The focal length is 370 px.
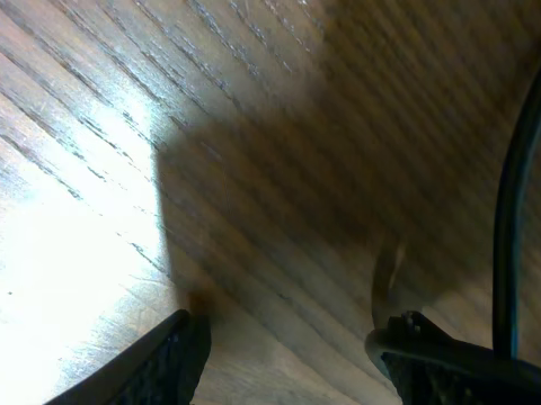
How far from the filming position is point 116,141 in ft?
0.264

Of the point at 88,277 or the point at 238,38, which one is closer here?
the point at 238,38

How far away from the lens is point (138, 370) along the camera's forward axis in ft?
0.213

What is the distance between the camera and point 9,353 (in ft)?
0.334

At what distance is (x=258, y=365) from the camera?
0.350 ft

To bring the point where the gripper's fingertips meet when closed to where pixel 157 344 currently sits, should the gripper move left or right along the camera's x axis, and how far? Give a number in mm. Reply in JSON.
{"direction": "left", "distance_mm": 28}

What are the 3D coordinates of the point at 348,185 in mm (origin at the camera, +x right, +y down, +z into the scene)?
(19, -4, 85)

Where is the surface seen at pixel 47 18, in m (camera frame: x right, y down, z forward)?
(-0.042, -0.035, 0.071)

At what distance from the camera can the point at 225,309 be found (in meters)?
0.098

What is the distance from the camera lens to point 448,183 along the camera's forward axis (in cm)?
8.6

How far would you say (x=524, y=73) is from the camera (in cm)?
7.6

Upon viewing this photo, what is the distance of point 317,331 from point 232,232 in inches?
1.53

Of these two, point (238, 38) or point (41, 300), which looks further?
point (41, 300)

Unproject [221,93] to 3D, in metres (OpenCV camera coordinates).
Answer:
(-0.010, -0.023, 0.077)

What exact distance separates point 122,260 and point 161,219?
15mm

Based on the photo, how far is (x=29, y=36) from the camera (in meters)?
0.072

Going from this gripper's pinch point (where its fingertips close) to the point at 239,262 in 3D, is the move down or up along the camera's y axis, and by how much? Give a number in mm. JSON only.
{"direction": "up", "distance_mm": 19}

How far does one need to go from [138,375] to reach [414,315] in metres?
0.060

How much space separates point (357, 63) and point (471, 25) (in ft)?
0.081

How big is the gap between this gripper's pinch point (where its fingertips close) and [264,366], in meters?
0.020

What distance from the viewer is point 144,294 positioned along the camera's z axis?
0.314 feet

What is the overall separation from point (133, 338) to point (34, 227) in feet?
0.124

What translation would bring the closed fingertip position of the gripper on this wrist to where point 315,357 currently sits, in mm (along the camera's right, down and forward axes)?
(7, 12, 11)

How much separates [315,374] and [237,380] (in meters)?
0.023
